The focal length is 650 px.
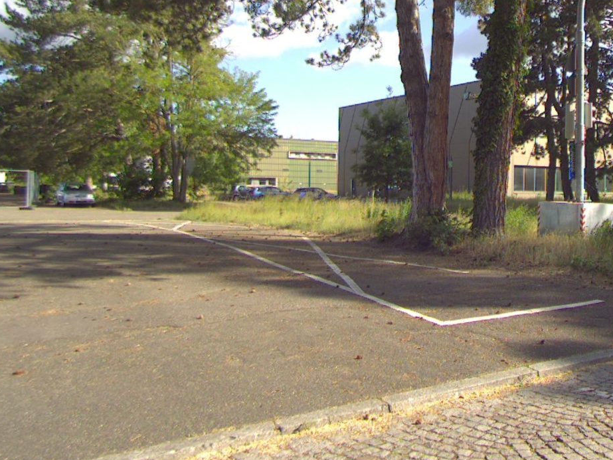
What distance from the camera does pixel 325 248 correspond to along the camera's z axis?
488 inches

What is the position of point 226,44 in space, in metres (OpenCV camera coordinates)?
(-5.54, -12.48, 46.24)

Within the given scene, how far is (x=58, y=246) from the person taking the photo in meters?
11.8

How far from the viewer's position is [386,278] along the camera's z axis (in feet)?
30.3

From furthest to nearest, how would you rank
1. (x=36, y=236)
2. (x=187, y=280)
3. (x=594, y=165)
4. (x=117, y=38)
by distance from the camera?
(x=117, y=38), (x=594, y=165), (x=36, y=236), (x=187, y=280)

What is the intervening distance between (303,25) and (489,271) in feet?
37.6

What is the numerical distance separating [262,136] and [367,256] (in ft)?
105

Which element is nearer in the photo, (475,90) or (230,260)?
(230,260)

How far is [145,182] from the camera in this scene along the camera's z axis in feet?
141

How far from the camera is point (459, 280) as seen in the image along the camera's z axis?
897 cm

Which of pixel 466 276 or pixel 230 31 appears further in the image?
pixel 230 31

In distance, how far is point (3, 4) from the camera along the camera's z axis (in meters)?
45.5

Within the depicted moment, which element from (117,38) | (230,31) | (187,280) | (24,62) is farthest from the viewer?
(24,62)

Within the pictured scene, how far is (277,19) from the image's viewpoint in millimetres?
19008

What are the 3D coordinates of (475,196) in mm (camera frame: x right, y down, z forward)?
(3565, -655, 13422)

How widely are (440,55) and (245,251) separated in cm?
548

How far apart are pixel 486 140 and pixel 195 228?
689cm

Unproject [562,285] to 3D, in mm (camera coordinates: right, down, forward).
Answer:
(3479, 739, 8591)

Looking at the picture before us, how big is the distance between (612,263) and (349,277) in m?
4.09

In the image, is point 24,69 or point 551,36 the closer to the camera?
point 551,36

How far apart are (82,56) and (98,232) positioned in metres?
32.7

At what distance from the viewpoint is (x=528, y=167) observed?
59549mm

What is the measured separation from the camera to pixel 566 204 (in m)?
14.8
